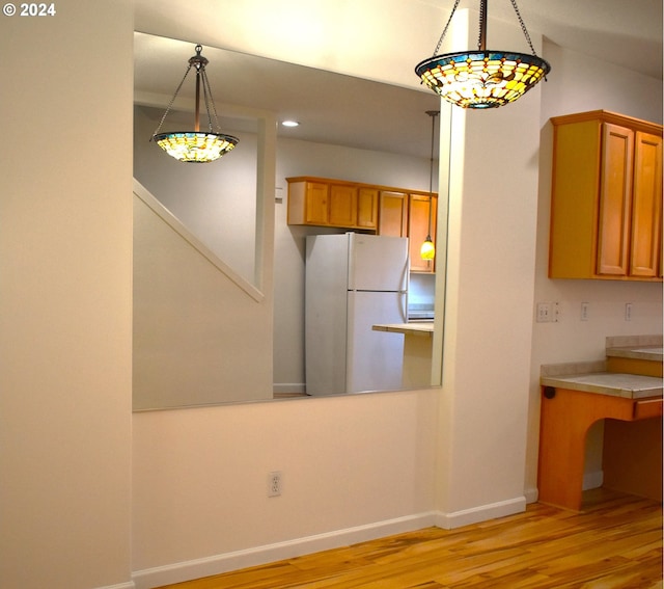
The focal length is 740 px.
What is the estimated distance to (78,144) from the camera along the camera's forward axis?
272 centimetres

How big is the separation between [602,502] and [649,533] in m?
0.53

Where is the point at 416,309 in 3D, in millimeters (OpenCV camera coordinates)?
(437, 75, 3848)

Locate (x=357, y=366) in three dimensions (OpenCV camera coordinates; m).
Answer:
(0.12, 0.35, 3.63)

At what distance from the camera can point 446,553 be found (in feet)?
11.7

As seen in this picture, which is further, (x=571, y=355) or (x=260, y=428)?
(x=571, y=355)

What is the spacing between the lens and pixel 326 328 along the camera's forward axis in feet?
11.5

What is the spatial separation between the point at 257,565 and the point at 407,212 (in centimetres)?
183

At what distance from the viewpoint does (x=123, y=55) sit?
2799 mm

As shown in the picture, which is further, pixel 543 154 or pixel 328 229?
pixel 543 154

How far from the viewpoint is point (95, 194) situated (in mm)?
2760

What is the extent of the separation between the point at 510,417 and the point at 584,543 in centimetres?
74

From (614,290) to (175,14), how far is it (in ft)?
10.6

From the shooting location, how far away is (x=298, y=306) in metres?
3.40

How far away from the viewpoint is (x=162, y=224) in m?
3.01

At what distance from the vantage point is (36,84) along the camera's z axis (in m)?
2.62

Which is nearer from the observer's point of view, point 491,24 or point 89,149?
point 89,149

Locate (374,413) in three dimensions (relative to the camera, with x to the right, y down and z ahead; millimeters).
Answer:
(207, 588, 3670)

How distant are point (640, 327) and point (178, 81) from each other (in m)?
3.53

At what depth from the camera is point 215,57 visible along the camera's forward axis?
10.2 ft

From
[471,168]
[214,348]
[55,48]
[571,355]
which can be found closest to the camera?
[55,48]

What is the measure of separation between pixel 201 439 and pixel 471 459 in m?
1.55

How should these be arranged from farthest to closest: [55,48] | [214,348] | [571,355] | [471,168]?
[571,355] → [471,168] → [214,348] → [55,48]
